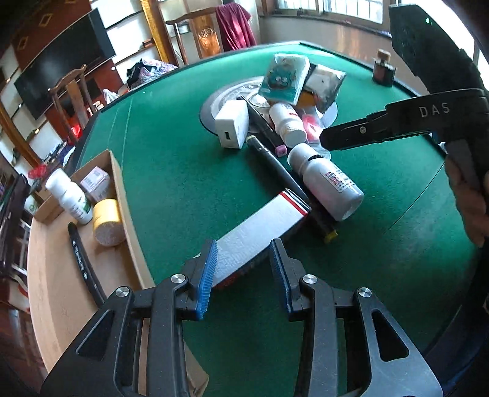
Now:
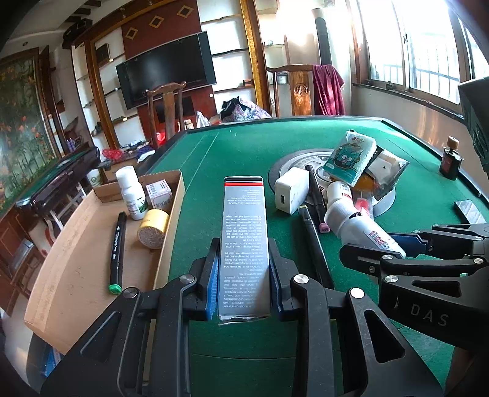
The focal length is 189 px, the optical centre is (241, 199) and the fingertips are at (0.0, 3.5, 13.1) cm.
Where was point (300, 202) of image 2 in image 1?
[245, 133]
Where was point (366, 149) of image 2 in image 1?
[300, 67]
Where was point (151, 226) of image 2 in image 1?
[105, 221]
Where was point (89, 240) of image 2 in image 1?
[54, 271]
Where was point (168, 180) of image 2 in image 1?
[100, 165]
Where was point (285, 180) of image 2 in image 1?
[224, 116]
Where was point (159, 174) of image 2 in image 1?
[88, 163]
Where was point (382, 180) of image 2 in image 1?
[322, 93]
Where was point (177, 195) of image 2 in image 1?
[115, 176]
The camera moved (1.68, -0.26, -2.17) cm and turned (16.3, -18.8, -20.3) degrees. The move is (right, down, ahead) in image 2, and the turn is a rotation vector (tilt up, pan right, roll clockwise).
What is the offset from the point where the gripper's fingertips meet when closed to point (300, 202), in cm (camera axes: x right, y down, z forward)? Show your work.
Same point in image 1: (245, 133)
Lens distortion: small
Corrected for the turn = (245, 133) rotated by (-16.3, 18.8, 20.3) degrees = (321, 203)
Shift in x = 321 - 300 = 21 px
Pixels from centre = 321 - 241 = 80 px
Depth = (focal length * move right - pixels from centre * move ahead) / shift = (189 * 1.68 - 80 * (-2.17)) / 21 = (317.52 - (-173.6)) / 21 = 491.12 / 21 = 23.4 cm
Right of the camera ~ 7.6 cm
Down from the camera ~ 0.4 cm
Offset = (right, down, depth) - fingertips = (7.6, 0.4, 23.4) - (0.0, 3.5, 13.1) = (7.6, -3.1, 10.3) cm
Between the fingers? no
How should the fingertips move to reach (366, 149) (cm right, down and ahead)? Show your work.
Same point in image 1: (300, 67)
Lens distortion: too large to triangulate
Depth by eye ~ 20.4 cm
Right of the camera ~ 16.5 cm
Down from the camera ~ -6.7 cm
Offset = (right, down, depth) - fingertips = (16.5, -6.7, 20.4) - (0.0, 3.5, 13.1) = (16.5, -10.2, 7.3) cm
Between the fingers? no
